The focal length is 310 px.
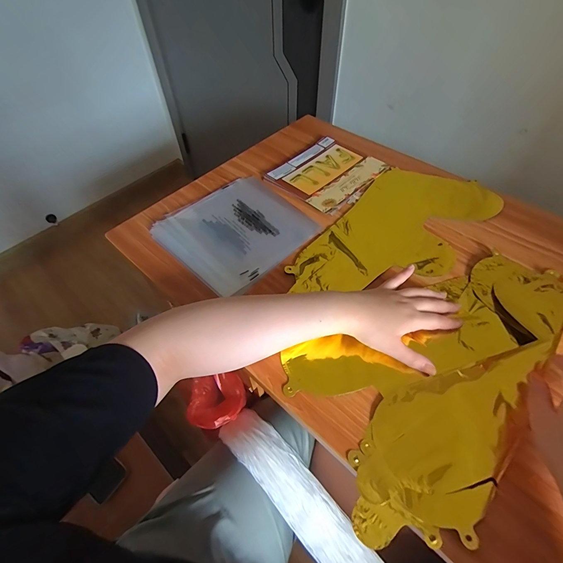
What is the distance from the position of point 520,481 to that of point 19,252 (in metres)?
1.812

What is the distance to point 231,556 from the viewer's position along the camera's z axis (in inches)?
17.25

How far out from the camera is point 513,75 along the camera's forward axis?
88.8cm

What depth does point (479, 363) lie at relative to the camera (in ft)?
1.257

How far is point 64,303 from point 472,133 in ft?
5.860

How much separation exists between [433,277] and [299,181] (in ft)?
0.988

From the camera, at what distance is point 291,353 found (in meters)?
0.416

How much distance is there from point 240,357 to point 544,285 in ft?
1.456

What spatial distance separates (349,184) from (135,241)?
400 millimetres

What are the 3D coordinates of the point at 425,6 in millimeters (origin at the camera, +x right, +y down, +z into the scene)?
(343, -655, 745)

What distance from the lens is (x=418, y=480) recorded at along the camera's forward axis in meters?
0.318

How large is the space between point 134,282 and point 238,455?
4.068 ft

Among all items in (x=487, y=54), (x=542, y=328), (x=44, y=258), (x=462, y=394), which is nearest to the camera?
(x=462, y=394)

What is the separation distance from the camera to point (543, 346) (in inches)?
15.19

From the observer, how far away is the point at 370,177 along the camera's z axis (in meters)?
0.608

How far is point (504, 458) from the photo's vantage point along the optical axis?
0.324m

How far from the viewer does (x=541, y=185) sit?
103.6 cm

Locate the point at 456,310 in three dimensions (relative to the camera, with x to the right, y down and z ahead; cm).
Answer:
(24.4, 4.1, 43.7)

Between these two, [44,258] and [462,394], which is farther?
[44,258]

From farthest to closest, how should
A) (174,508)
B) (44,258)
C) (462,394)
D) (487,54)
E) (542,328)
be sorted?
1. (44,258)
2. (487,54)
3. (174,508)
4. (542,328)
5. (462,394)

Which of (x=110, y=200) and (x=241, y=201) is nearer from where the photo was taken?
(x=241, y=201)

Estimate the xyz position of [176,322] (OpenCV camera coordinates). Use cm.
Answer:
(-12.4, 4.8, 37.1)

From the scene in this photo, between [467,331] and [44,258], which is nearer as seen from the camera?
[467,331]
